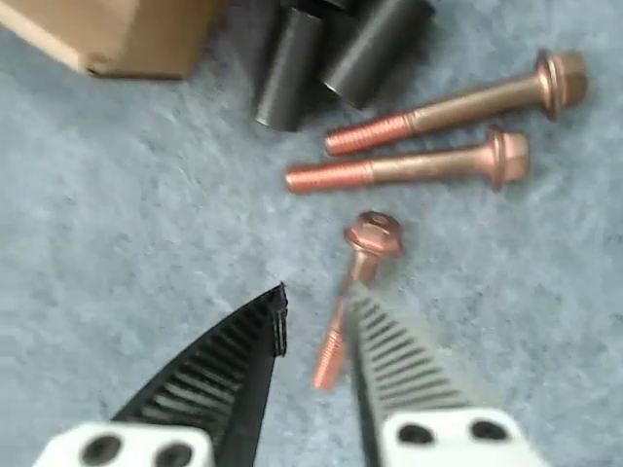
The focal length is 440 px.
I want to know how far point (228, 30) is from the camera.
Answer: 14.7cm
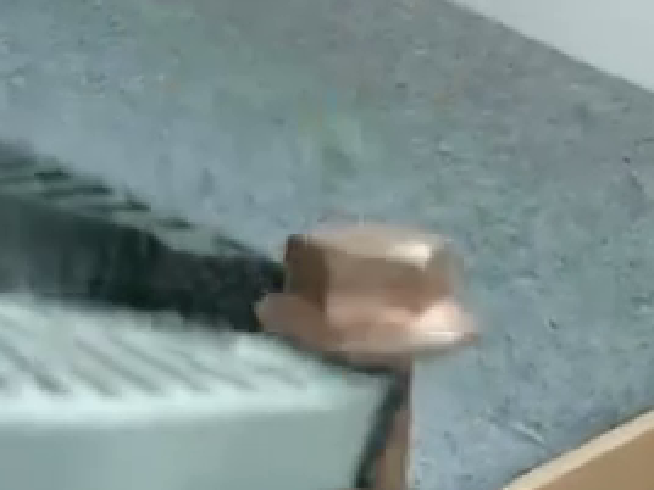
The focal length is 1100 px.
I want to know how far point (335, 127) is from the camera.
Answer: 46.6cm
